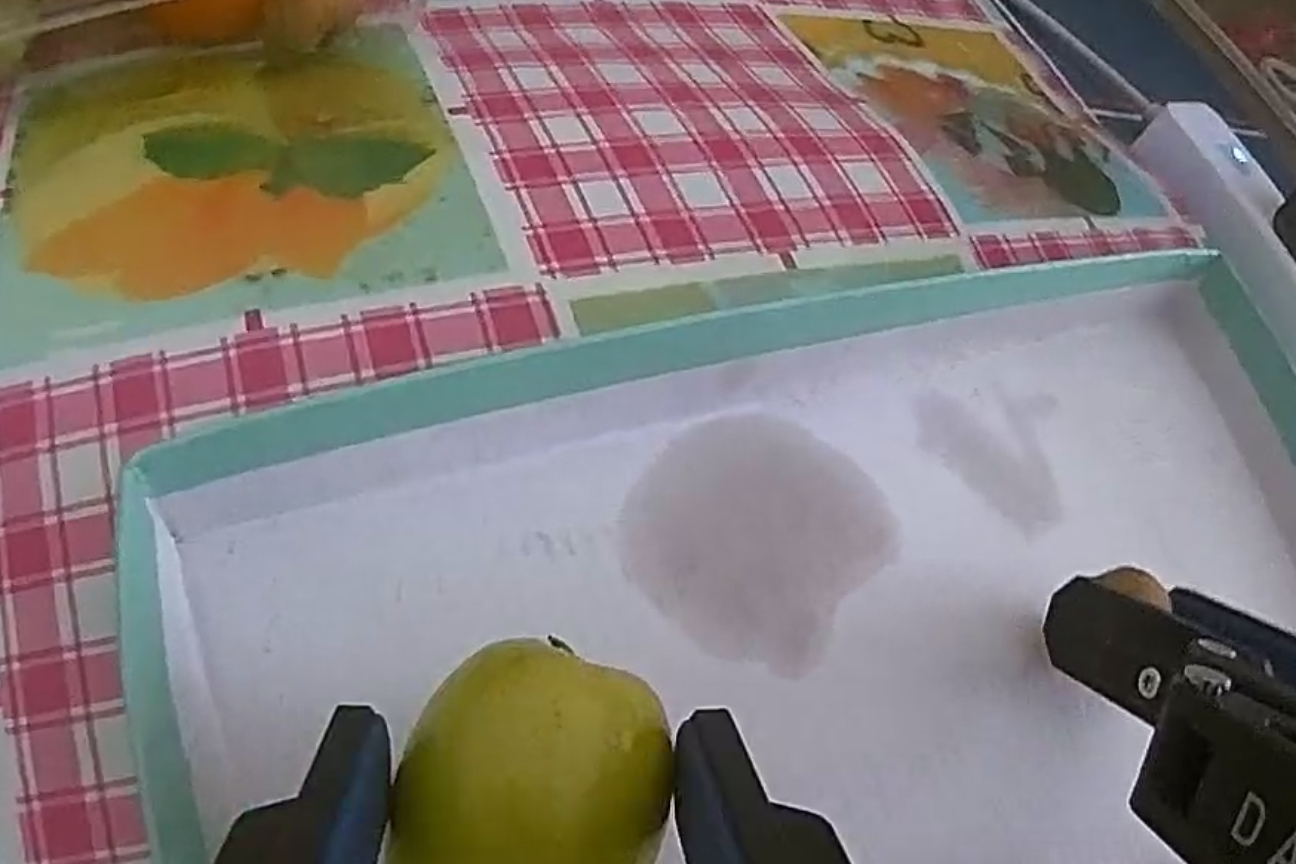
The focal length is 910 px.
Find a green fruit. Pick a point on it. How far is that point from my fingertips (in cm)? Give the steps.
Where the fingertips would meet: at (518, 726), depth ≈ 13.1 cm
Green fruit: at (534, 775), depth ≈ 10.9 cm
Forward = object depth − fingertip depth = 10.9 − 13.1 = -2.2 cm
Right of the fingertips ≈ 0.2 cm
Down from the fingertips ≈ 0.1 cm
Straight-line distance = √(forward² + right² + down²) = √((-2.2)² + 0.2² + 0.1²) = 2.2 cm
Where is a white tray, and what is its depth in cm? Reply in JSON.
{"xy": [1044, 427], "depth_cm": 19.9}
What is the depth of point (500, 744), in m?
0.111
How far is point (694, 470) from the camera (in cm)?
17.8
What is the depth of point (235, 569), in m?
0.155
